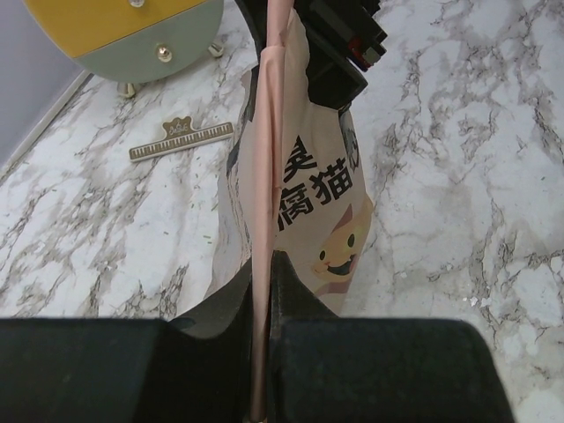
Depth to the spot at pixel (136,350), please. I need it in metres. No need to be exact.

The camera is 0.03 metres from the spot at pixel (136,350).

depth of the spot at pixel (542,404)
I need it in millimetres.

285 millimetres from the camera.

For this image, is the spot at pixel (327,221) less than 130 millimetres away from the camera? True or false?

false

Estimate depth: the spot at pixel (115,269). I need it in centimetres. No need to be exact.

Close to 40 centimetres.

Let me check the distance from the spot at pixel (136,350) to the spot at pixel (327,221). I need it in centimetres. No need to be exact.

Roughly 20 centimetres in a straight line.

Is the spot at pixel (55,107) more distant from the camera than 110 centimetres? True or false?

false

